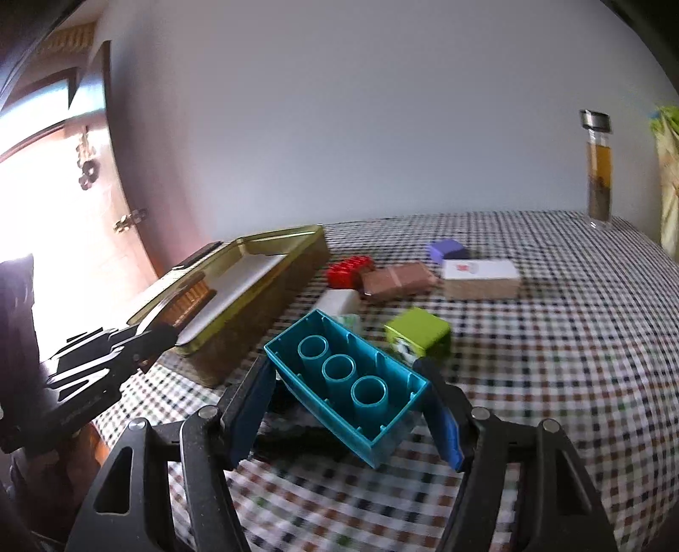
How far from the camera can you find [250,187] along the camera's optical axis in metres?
0.619

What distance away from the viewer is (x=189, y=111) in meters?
0.539

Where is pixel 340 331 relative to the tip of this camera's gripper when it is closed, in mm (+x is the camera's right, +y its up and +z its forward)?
(-1, 20, -21)

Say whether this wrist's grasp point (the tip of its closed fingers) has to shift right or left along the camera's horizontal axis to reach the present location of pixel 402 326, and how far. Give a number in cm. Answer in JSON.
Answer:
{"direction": "right", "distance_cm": 4.1}

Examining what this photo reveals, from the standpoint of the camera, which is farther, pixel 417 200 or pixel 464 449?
pixel 417 200

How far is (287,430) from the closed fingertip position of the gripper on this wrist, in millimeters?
53

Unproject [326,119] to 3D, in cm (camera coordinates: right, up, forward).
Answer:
(-3.1, 36.1, 45.9)

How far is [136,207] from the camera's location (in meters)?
0.730

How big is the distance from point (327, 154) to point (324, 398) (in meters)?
0.526

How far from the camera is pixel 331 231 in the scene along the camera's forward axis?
520 millimetres

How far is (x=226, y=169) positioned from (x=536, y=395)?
2.542 feet

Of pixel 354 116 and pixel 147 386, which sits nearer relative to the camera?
pixel 147 386

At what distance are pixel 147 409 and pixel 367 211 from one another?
0.528m

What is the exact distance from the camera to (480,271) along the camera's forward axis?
0.222 metres

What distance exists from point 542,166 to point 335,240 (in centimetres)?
44.3

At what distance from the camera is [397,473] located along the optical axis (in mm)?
115

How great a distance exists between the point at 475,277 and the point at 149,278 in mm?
1131

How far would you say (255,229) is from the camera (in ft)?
2.257

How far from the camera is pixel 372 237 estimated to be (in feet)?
1.426

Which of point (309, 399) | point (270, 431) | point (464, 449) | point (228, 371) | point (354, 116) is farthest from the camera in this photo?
point (354, 116)

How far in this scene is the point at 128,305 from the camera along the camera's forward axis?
491mm

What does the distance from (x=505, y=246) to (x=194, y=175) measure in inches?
32.78

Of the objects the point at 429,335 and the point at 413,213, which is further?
the point at 413,213

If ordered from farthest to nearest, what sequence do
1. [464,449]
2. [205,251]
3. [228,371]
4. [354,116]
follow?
[205,251] > [354,116] > [228,371] > [464,449]

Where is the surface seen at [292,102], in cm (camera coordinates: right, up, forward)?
(-11.0, 41.7, 45.8)

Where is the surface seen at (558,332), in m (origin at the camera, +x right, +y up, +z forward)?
(0.181, -0.034, 0.159)

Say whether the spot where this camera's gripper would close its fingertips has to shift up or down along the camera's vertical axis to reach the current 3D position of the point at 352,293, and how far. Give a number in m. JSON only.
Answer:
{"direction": "up", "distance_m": 0.035}
